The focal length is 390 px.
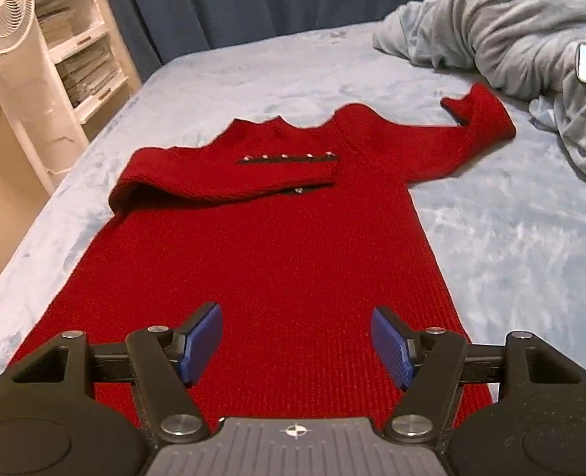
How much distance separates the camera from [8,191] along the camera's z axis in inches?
41.10

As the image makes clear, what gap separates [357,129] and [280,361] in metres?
0.39

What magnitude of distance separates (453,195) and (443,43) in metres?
0.50

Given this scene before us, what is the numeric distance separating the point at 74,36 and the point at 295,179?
1.27m

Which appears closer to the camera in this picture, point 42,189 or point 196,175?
point 196,175

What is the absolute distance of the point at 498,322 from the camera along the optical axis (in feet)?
1.13

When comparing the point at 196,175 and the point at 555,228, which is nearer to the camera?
the point at 555,228

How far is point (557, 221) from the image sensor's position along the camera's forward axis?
41.5 centimetres

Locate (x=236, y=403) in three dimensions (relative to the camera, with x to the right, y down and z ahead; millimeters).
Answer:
(-52, 154, 338)

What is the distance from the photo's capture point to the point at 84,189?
28.82 inches

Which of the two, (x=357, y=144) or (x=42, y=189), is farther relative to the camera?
(x=42, y=189)

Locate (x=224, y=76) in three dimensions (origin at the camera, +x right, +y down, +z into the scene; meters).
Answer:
(-0.214, -0.497, 1.126)

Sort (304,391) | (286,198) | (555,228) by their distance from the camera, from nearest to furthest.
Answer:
(304,391)
(555,228)
(286,198)

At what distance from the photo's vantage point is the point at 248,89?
0.98 m

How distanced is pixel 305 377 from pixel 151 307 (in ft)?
0.69

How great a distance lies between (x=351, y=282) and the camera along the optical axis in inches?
16.53

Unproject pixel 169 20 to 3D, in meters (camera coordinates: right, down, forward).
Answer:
(-0.487, -0.846, 1.302)

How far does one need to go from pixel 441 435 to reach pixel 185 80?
4.326 feet

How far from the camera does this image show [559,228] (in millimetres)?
407

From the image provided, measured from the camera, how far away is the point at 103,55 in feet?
4.31

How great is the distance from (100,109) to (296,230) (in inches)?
45.96

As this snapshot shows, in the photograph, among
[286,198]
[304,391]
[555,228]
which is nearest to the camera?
[304,391]

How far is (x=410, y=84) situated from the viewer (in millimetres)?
819
